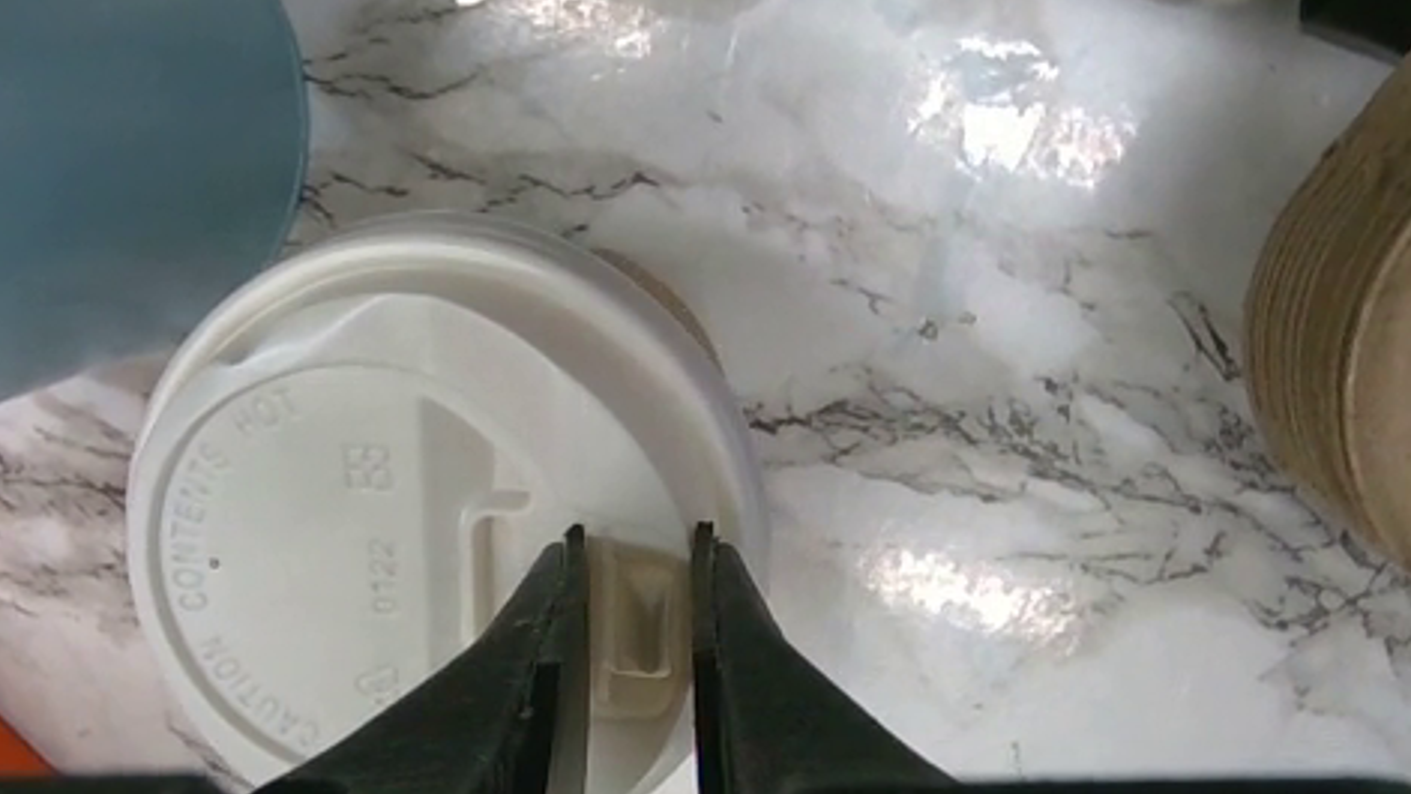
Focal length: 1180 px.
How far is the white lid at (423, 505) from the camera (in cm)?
15.8
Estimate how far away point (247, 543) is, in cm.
15.7
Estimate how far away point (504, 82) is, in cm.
23.4
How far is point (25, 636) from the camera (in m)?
0.28
